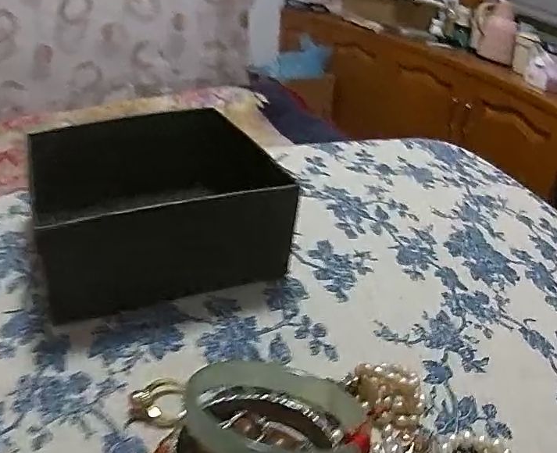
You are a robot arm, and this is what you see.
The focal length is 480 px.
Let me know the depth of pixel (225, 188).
12.6 in

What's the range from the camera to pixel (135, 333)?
8.5 in

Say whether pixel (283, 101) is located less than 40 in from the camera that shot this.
No

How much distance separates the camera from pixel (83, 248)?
7.8 in

